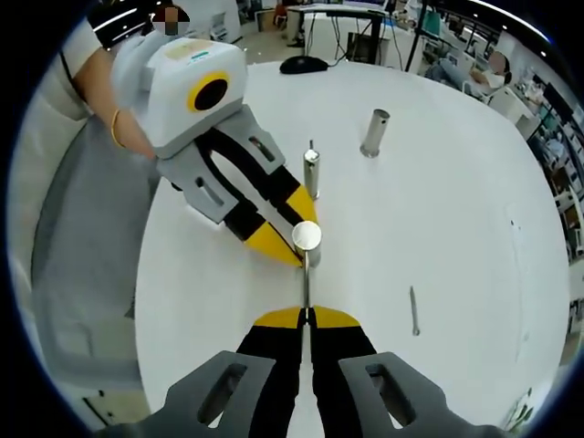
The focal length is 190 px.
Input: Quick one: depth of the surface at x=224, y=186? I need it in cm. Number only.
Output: 12.5
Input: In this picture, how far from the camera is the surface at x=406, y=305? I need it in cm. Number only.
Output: 15.9
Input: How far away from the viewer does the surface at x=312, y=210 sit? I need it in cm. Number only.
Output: 15.2
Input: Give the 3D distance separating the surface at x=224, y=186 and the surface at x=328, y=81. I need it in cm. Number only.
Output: 34.4
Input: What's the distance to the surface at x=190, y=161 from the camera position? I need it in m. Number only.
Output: 0.112
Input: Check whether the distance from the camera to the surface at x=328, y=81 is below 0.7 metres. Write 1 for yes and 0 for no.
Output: 1
